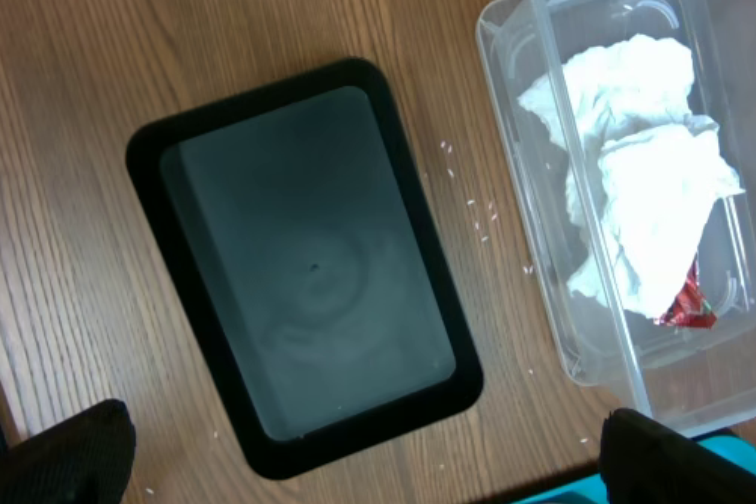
Prompt: Gripper needs to face the teal tray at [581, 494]. What's the shift across and up/down? No need to be exact.
Response: Right by 19 centimeters; down by 31 centimeters.

Prompt: i need the depth for the teal tray
No need to be exact.
Response: Around 43 centimeters.

